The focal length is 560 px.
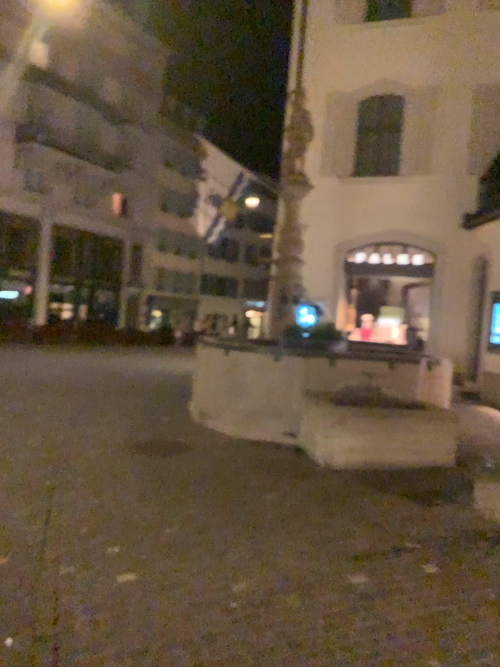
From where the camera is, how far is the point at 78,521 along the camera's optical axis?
157 inches

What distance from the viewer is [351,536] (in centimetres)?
393

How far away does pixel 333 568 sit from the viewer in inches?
136

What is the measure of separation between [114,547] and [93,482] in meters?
1.20

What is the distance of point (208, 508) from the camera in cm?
436

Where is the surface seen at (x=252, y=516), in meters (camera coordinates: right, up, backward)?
(0.03, -1.43, -4.24)

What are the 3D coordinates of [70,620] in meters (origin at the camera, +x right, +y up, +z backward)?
(-0.89, -1.46, -2.80)

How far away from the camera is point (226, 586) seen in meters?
3.16

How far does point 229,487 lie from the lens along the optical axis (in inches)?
191

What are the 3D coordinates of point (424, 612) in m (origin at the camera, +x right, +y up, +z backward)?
(0.94, -1.52, -3.00)

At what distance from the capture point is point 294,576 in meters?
3.32

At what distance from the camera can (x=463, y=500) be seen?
4766 millimetres

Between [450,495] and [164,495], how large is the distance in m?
2.47

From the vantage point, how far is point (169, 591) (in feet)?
10.1
